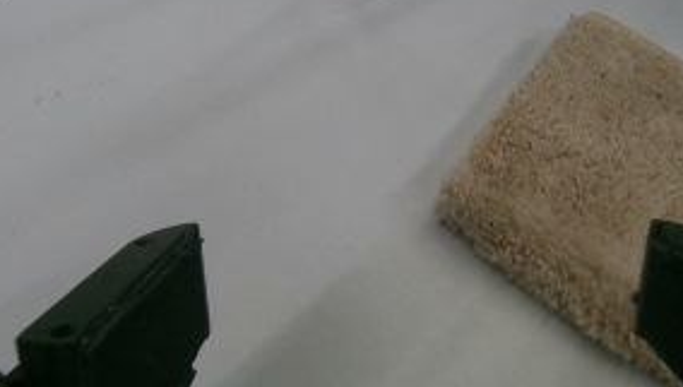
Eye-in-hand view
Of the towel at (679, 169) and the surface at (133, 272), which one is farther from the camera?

The towel at (679, 169)

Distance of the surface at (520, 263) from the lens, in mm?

Roughly 152 millimeters

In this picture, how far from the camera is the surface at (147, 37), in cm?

Roughly 20.4 centimeters

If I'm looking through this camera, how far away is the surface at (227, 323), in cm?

Roughly 14.4 centimeters

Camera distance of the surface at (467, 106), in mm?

Roughly 202 millimeters

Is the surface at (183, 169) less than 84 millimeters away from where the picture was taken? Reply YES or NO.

NO

